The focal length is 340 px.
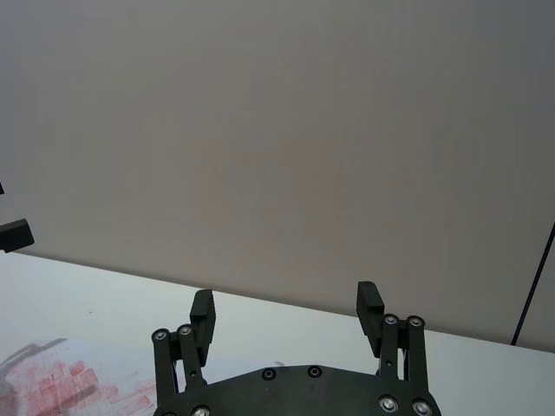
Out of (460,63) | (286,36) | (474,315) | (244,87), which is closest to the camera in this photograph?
(460,63)

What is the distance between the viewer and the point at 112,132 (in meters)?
0.423

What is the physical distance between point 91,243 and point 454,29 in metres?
0.525

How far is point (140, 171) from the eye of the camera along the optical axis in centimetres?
43.5

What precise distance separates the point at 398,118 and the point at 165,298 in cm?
35.3

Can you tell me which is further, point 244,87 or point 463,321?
point 463,321

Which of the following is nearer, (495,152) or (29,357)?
(495,152)

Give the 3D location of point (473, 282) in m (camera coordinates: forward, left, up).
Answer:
(0.373, -0.217, -0.083)

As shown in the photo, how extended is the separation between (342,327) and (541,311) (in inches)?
8.37

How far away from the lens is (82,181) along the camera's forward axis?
469 mm

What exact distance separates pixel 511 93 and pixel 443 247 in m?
0.162

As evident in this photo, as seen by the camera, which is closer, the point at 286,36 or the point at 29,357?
the point at 286,36

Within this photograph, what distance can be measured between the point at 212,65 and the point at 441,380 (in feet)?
1.317

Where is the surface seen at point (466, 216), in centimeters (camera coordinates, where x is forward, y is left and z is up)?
(34.6, -19.3, -0.8)

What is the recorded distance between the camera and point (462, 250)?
0.361m

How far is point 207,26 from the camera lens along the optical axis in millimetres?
340

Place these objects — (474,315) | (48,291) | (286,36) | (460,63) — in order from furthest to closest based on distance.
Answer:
(48,291)
(474,315)
(286,36)
(460,63)

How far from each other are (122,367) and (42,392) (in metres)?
0.070

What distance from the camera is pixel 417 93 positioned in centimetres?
31.3

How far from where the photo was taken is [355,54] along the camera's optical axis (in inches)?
12.37

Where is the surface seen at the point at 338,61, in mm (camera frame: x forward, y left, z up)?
(321, -59, 138)

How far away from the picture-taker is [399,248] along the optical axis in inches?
14.99

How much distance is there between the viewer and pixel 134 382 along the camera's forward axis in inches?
13.07
